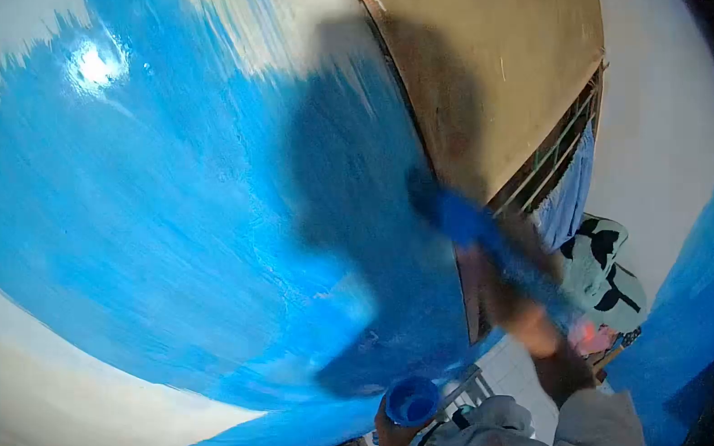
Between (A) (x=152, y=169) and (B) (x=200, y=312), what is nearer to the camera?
(A) (x=152, y=169)

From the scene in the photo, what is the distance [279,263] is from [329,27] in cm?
23.9

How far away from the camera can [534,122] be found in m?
0.400

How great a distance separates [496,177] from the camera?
416 mm

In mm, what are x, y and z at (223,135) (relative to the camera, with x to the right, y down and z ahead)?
(-100, -68, 188)

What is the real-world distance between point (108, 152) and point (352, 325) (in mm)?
439

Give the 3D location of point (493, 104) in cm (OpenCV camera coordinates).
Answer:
(19.1, -15.9, 32.2)

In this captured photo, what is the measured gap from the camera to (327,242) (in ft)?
1.017

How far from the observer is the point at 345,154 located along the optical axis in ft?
0.844

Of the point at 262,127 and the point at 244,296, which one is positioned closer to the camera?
the point at 262,127

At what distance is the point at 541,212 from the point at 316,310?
0.644 metres

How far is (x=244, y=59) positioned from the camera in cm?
16.4

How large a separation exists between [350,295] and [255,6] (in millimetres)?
372

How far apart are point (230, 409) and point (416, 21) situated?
0.720 meters

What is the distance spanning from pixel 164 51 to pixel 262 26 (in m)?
0.072

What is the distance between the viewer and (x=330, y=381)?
23.42 inches

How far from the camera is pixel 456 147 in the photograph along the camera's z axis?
32.7 centimetres

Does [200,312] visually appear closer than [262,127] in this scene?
No

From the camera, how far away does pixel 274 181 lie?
0.236 m

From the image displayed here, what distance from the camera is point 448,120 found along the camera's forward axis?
0.296 metres

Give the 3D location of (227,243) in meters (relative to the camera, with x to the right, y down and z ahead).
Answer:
(-0.123, 0.019, 0.246)
